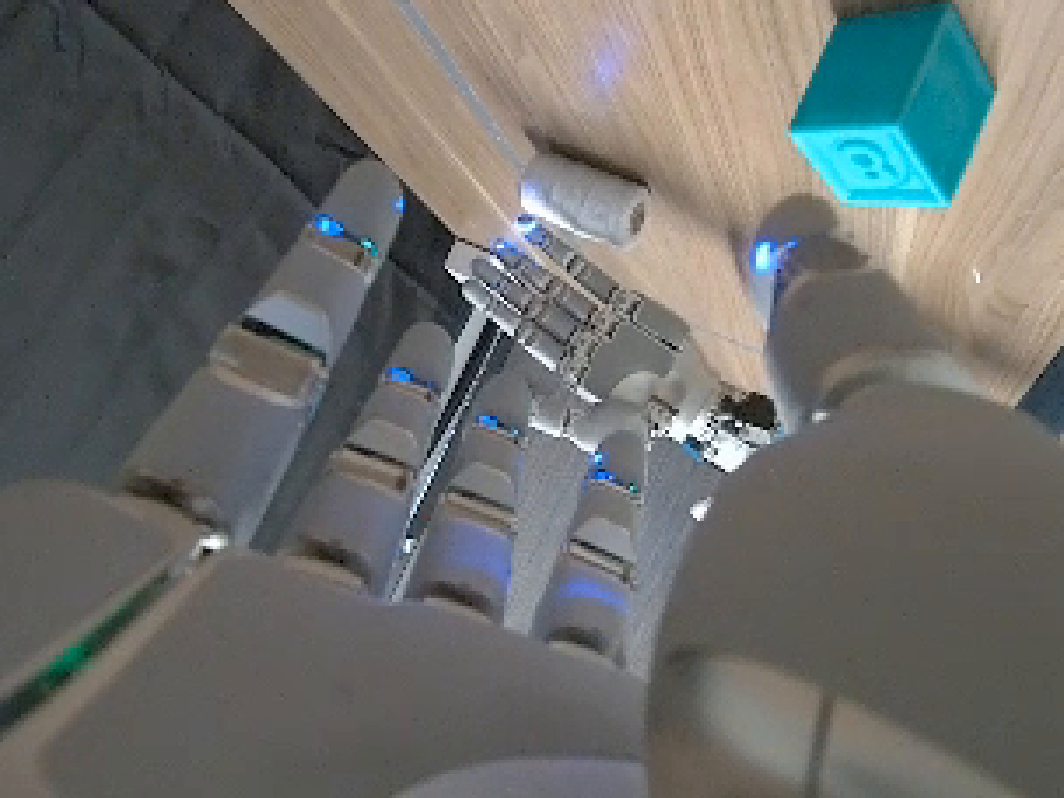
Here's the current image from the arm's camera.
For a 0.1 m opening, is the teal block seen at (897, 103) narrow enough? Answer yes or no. yes
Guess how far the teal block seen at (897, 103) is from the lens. about 12.1 in
